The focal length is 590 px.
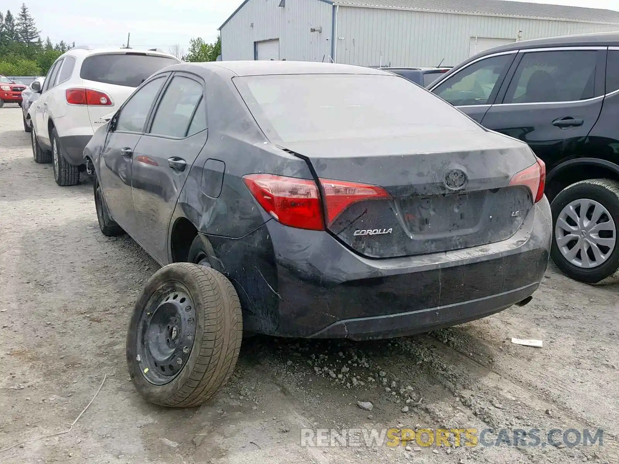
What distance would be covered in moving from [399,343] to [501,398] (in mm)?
708

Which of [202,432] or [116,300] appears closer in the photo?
[202,432]

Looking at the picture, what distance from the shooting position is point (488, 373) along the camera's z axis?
3127 mm

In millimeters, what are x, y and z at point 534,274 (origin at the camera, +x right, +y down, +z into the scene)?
(1147, 216, 2982)

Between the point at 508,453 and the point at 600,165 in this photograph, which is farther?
the point at 600,165

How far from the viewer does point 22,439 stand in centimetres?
257

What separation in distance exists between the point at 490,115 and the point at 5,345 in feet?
13.3

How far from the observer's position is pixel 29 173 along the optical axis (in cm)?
920

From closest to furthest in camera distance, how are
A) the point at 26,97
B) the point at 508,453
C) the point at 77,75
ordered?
the point at 508,453
the point at 77,75
the point at 26,97

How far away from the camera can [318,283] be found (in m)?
2.50

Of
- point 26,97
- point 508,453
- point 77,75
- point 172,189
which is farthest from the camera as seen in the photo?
point 26,97

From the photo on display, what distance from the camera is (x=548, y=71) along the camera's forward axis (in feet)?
15.7

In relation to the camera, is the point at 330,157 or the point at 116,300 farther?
the point at 116,300

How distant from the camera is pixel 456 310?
2715mm

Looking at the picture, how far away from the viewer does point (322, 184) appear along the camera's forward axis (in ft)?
8.13

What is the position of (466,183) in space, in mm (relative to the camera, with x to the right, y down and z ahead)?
(727, -226, 2709)

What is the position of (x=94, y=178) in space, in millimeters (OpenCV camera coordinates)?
(-2058, -516, 5602)

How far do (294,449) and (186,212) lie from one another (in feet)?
4.38

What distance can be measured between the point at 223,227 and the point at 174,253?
0.81m

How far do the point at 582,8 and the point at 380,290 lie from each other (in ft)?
148

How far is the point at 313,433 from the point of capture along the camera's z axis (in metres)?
2.62

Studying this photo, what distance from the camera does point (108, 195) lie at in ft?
15.8

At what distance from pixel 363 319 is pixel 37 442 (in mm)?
1519
